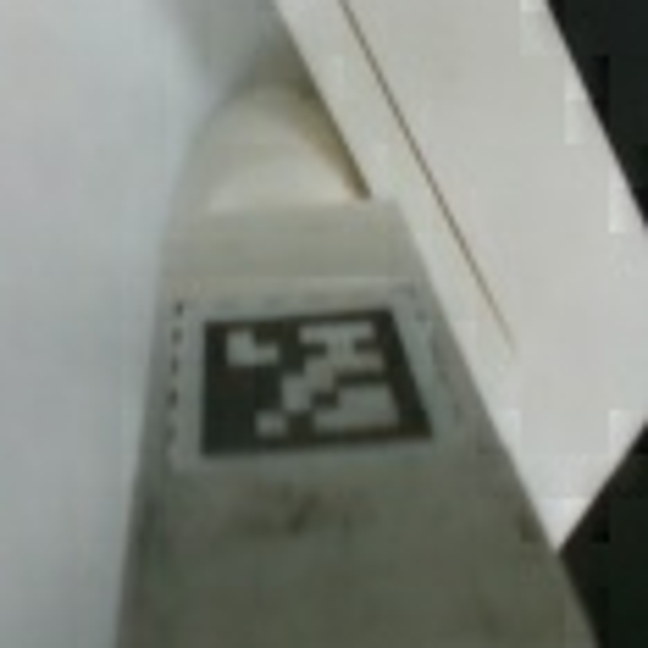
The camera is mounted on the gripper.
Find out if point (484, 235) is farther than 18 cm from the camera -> No.
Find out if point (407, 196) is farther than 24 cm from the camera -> No.
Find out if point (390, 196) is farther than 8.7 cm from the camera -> Yes.
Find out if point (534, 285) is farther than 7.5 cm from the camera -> Yes.
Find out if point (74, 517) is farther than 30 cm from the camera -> No.
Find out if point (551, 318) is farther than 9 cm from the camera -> Yes.
